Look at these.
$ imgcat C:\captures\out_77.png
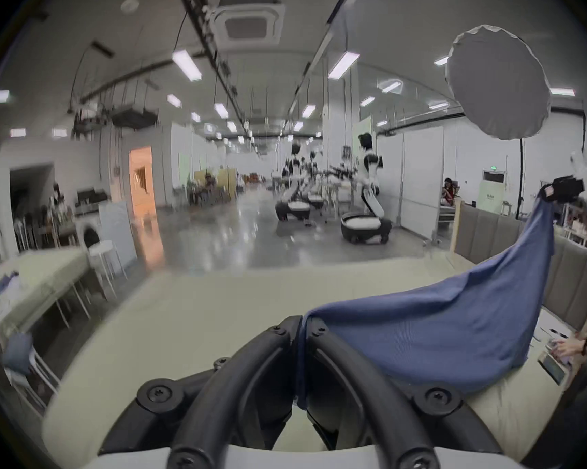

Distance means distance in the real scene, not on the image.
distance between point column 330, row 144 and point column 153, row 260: 19 feet.
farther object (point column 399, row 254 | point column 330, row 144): Point column 330, row 144.
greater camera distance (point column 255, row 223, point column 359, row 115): Point column 359, row 115.
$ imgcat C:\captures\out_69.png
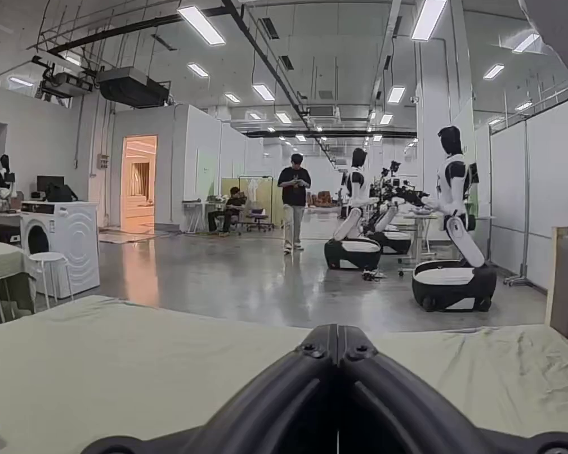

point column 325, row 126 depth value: 28 feet.
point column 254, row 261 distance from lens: 16 feet.
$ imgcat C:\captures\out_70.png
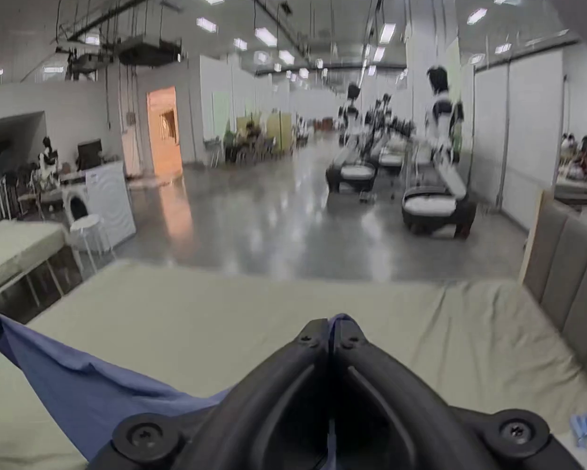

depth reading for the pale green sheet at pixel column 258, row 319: 3 feet.
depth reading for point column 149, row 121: 23 feet.
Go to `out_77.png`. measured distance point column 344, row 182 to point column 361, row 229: 5 feet.
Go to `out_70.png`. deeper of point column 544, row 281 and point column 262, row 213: Point column 262, row 213.
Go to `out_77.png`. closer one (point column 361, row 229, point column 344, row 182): Point column 361, row 229.
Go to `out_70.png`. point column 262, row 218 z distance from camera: 11 feet.
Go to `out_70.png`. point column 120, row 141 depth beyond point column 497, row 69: 14 feet.
